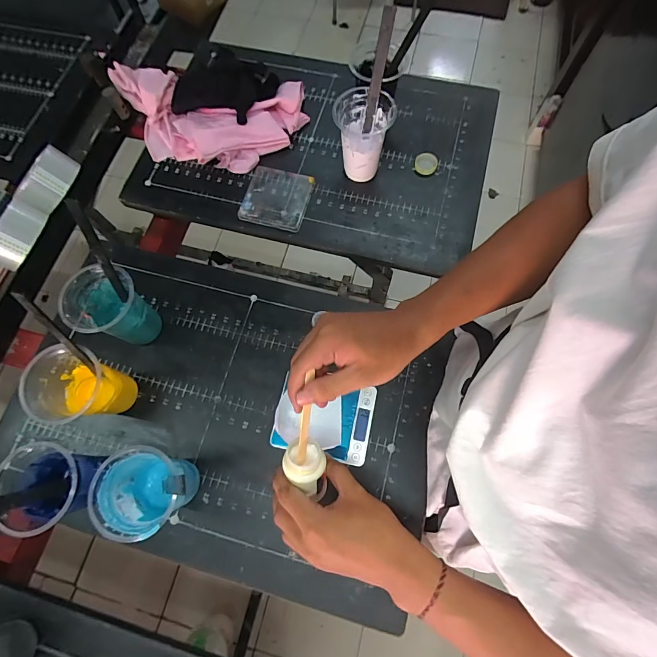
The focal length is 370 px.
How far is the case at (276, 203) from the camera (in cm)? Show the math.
Edge pixels: (246, 191), (307, 206)
Actual size ≈ 10.6 cm
Apparent size = √((307 - 246)² + (206 - 191)²) = 63 px
Depth = focal length × actual size / apparent size = 370 × 10.6 / 63 = 62.3 cm
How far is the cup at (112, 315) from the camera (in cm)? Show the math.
Edge pixels: (59, 315), (160, 316)
Actual size ≈ 13.7 cm
Apparent size = √((160 - 59)² + (316 - 315)²) = 101 px
Depth = focal length × actual size / apparent size = 370 × 13.7 / 101 = 50.2 cm
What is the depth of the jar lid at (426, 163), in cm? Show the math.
Edge pixels: (414, 164), (438, 164)
Actual size ≈ 4.2 cm
Apparent size = 438 - 414 = 24 px
Depth = focal length × actual size / apparent size = 370 × 4.2 / 24 = 64.8 cm
